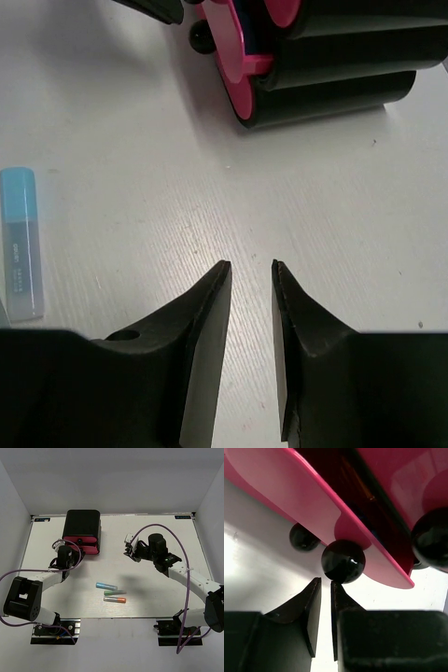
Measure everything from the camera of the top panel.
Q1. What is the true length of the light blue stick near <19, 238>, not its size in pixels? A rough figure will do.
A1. 12 cm

